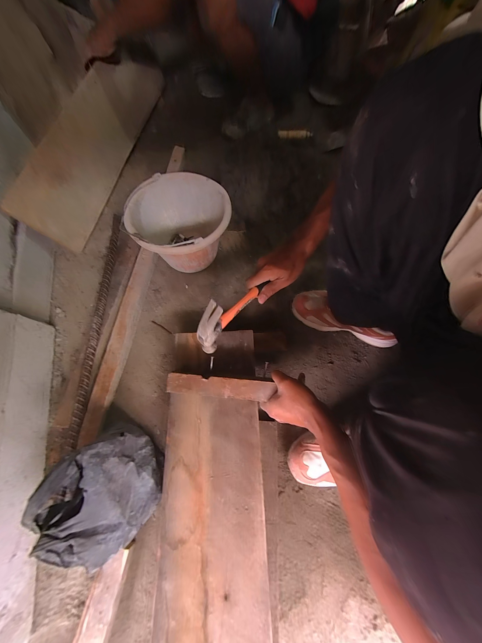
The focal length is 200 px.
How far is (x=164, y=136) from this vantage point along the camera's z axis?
901 mm

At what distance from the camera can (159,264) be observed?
0.63m

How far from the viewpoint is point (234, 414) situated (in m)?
0.42

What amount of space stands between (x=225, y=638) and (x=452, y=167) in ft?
2.17

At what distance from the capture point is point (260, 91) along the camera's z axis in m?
0.71

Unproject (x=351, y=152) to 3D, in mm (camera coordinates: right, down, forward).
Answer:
(120, -182, 221)

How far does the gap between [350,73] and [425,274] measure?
4.017 feet

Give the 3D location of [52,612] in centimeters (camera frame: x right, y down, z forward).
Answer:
(-34.8, 53.7, 37.8)

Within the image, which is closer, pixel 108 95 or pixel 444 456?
pixel 444 456

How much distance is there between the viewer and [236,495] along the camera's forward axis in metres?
0.38

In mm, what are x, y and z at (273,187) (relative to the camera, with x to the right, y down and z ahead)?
(103, -427, 654)

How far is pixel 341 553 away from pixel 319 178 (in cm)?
97.3

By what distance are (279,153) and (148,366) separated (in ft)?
2.52

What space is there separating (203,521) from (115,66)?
1.25 metres

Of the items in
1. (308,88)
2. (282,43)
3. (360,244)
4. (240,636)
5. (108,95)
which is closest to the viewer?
(360,244)

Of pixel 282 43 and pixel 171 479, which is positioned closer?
pixel 171 479

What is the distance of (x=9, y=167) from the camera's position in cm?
55.0

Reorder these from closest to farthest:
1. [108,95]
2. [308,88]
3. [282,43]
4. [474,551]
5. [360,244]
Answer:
1. [474,551]
2. [360,244]
3. [282,43]
4. [108,95]
5. [308,88]

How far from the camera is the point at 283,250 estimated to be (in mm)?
391

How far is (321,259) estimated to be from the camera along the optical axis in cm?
60.5

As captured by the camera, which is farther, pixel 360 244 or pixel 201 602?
pixel 201 602

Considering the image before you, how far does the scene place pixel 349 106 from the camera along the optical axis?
0.88 m

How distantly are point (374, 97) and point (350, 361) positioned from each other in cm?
50.1
